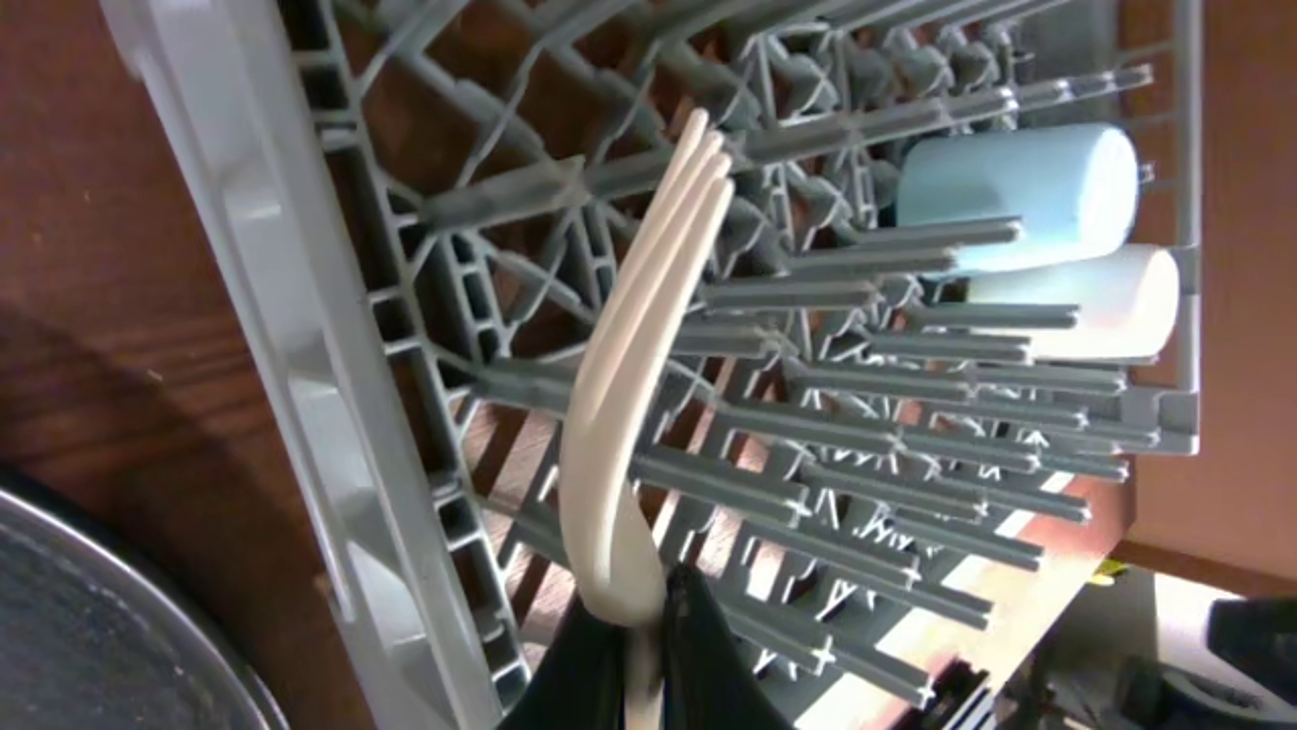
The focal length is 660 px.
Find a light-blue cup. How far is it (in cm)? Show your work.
Pixel: (1050, 175)
Edge pixels: (1012, 132), (1024, 267)
Apparent span = √((1024 − 1012)² + (267 − 132)²) = 136 px
True span ≈ 6.3 cm
Depth = focal length × true span / apparent span = 660 × 6.3 / 136 = 30.6 cm
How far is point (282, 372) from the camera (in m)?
0.15
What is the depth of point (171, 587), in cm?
17.7
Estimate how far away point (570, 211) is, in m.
0.23
